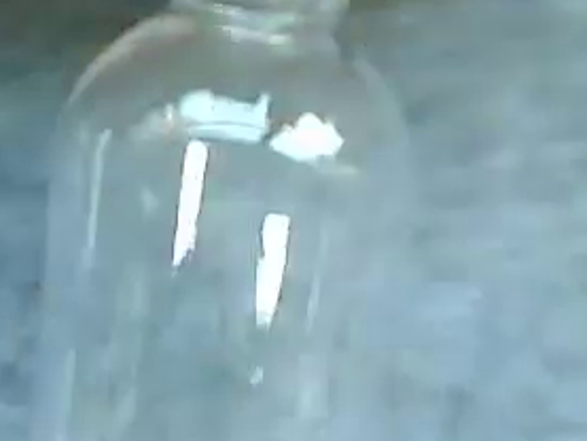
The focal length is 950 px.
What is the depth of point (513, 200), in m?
0.15
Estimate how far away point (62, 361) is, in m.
0.15
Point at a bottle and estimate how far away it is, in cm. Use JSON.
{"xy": [229, 157], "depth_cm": 13.9}
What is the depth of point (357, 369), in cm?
15.9
